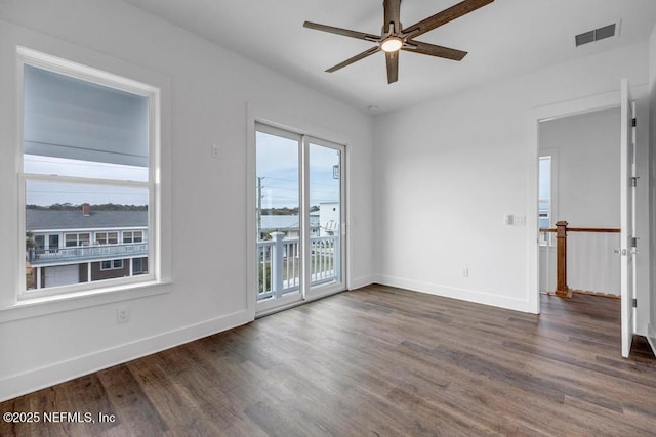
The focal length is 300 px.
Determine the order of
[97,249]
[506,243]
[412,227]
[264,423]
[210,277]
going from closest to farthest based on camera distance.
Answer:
[264,423] → [97,249] → [210,277] → [506,243] → [412,227]

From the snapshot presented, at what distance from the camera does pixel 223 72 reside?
3092mm

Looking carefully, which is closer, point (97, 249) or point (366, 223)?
point (97, 249)

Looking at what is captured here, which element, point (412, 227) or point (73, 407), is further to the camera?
point (412, 227)

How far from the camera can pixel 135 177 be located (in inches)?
102

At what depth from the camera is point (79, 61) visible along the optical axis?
2.20m

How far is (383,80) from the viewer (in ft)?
12.4

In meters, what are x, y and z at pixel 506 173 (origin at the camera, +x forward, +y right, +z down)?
(3.79, 2.30, -0.58)

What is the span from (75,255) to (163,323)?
89 centimetres

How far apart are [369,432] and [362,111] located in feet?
14.6

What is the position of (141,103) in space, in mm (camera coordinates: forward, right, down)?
(2635, -1659, -1024)

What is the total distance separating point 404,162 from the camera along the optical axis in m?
4.81

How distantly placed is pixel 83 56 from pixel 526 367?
4153mm

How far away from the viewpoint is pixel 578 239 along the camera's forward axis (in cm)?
484

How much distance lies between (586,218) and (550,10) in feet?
13.2

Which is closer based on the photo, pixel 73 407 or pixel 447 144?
pixel 73 407

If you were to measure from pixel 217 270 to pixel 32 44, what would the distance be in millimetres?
2196

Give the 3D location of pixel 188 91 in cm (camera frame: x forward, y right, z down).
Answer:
(282, -134, -121)

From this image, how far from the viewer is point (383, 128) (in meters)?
5.06

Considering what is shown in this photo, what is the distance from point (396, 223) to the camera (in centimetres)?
490

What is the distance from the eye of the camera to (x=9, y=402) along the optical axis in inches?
74.7

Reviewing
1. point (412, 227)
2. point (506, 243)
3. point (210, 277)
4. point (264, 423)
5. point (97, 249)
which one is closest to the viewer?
point (264, 423)

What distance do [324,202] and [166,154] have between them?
2.29 metres
